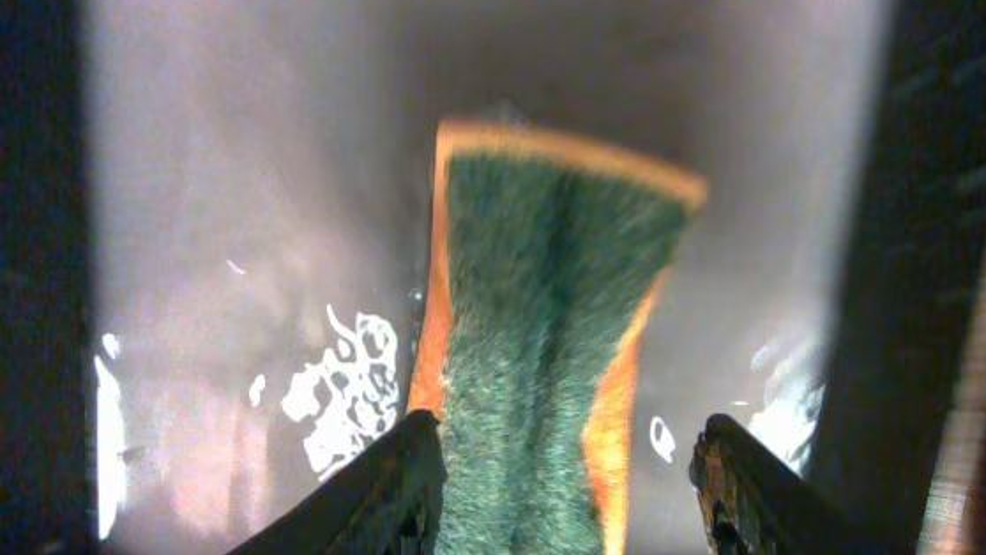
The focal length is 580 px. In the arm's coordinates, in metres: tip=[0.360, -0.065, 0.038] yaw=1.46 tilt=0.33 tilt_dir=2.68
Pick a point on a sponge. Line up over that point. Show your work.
Sponge: at (562, 212)
Where the gripper would land: (550, 369)
Error right in the image ≈ 0.003 m
Error up in the image ≈ 0.035 m
Image right, in the arm's axes = (cos(yaw), sin(yaw)) = (cos(1.46), sin(1.46)) = (0.111, 0.994)
Image up, in the arm's axes = (-sin(yaw), cos(yaw)) = (-0.994, 0.111)
Move = error right · image right + error up · image up = 0.003 · (0.111, 0.994) + 0.035 · (-0.994, 0.111) = (-0.034, 0.007) m
Target = tip + move = (0.360, -0.065) + (-0.034, 0.007) = (0.326, -0.058) m
Distance to move = √((-0.034)² + 0.007²) = 0.035 m
Lined up before the move (within 0.02 m)? 0.035 ≥ 0.02, so no
